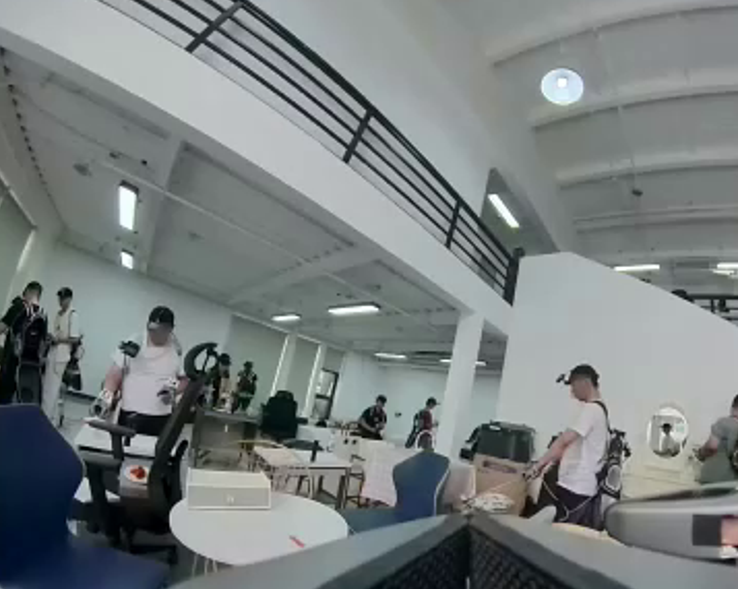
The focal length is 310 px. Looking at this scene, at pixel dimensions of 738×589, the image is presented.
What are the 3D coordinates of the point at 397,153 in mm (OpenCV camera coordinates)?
(245, -1459, 3246)

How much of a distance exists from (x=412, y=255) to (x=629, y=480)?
342.5 cm

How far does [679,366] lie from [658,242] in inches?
209.49

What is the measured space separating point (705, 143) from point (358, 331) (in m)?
7.310

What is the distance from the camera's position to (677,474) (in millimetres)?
1846

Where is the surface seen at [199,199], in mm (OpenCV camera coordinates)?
(-1830, -1044, 3413)

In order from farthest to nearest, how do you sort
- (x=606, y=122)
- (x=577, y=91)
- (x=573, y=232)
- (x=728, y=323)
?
(x=573, y=232) > (x=606, y=122) > (x=577, y=91) > (x=728, y=323)

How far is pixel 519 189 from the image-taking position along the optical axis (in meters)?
4.903

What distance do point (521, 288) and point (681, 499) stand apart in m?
4.661

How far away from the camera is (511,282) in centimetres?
455.5

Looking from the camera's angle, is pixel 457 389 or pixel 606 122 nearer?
pixel 457 389

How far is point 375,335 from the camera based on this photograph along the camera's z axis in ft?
20.081

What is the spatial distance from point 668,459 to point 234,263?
20.941 feet

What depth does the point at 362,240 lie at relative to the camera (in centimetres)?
283.6

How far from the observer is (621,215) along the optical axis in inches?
217.79

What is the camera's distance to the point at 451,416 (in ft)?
10.884

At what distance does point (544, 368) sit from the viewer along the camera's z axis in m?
3.516

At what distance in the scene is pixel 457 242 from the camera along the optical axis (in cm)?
380.0

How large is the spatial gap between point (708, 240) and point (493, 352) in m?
6.128

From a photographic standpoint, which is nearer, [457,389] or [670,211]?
[457,389]

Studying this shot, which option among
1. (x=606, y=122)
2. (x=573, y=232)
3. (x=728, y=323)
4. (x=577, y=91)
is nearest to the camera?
(x=728, y=323)

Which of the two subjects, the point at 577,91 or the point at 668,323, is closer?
the point at 668,323

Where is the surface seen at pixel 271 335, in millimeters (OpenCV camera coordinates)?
(-1920, 765, 6308)
